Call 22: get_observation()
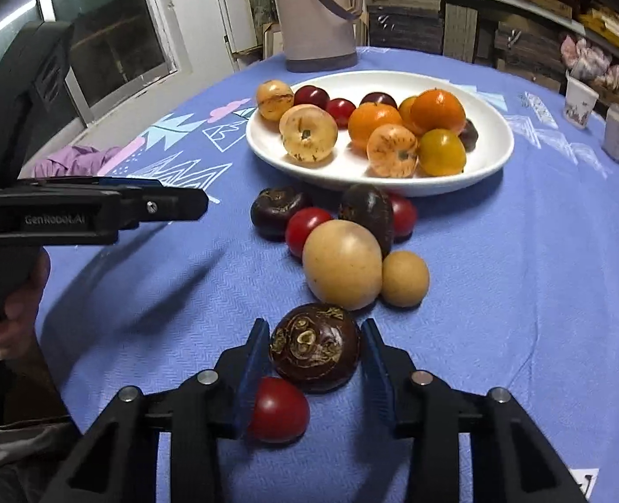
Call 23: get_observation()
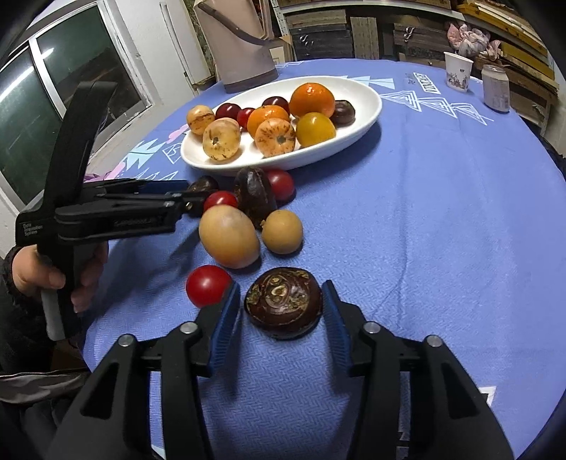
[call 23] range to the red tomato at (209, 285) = 12 cm
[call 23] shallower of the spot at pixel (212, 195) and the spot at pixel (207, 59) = the spot at pixel (212, 195)
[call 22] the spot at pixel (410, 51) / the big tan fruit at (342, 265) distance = 67 cm
